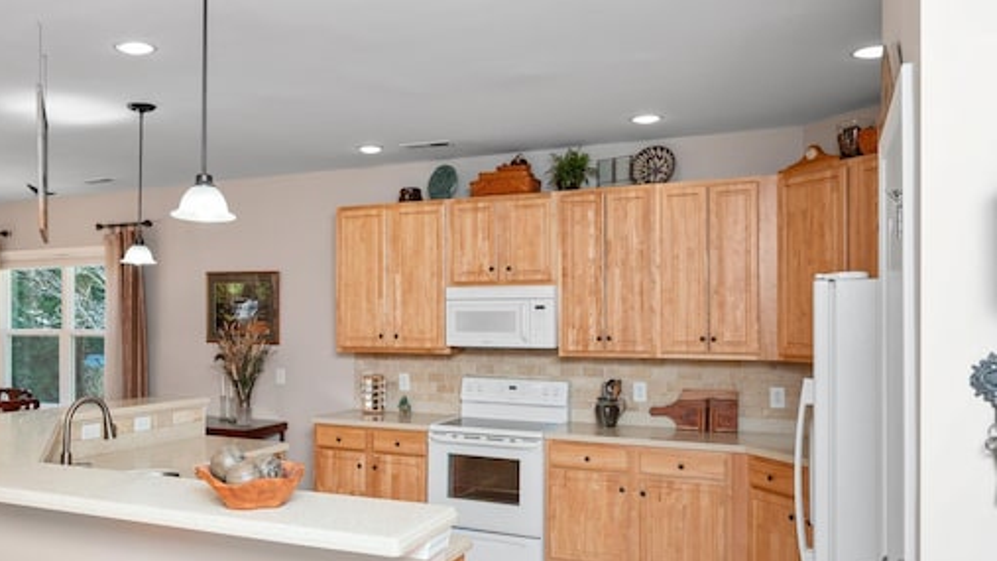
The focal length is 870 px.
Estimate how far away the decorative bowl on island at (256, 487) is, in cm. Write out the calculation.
Edge pixels: (196, 477), (304, 472)
Physical size ≈ 25.9 cm
Size in pixels = sqrt((304 - 196)^2 + (477 - 472)^2) = 108 px
Depth = focal length * physical size / size in pixels = 870 * 25.9 / 108 = 208.6 cm
